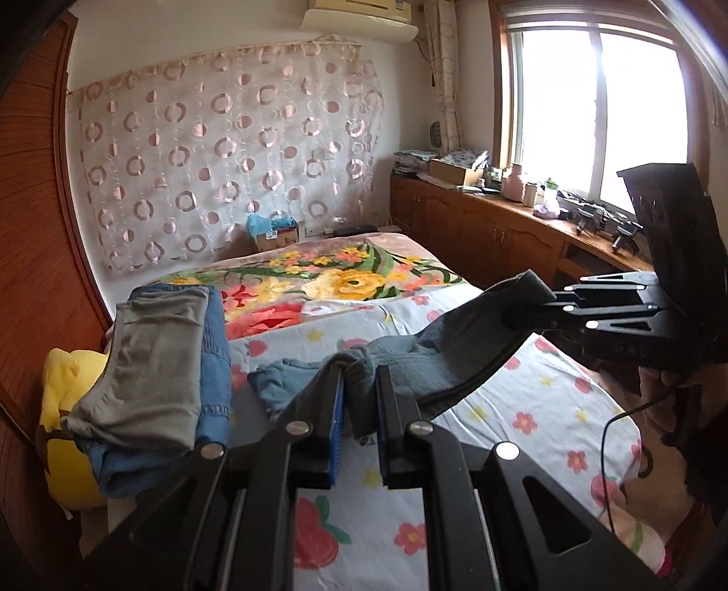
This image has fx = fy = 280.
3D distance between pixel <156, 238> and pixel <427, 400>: 83 inches.
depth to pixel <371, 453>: 10 inches.
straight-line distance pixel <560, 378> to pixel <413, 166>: 78 inches.
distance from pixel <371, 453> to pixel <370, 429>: 7 inches.
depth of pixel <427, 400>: 6 inches.
